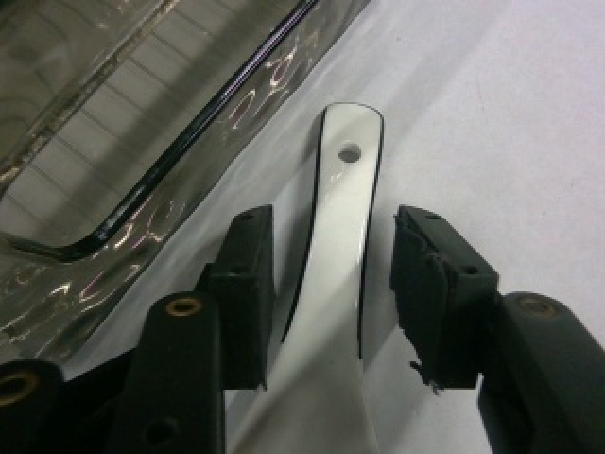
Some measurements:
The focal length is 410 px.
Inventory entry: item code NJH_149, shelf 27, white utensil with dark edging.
Query: Which one is more distant from the lens: the spot at pixel (592, 241) or the spot at pixel (473, 314)?
Result: spot at pixel (592, 241)
Query: The white handle seen at (337, 246) to the spot at pixel (337, 21), how far (centimeters)? Number only.
Result: 6.3
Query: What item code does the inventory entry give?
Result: NJH_149.
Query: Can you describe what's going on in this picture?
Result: A robot gripper's two dark jaws are on either side of a glossy white handle with dark edges and a small hole near its end. The handle lies on a pale surface, and part of a see-through container with a dark rim is at the upper left.
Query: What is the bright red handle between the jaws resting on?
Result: The handle is white, not red, and it rests on a pale surface.
Query: Looking at this photo, what's the depth of the spot at pixel (314, 159) (centimeters)? Number only.
Result: 11.7
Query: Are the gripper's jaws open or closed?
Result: Open.
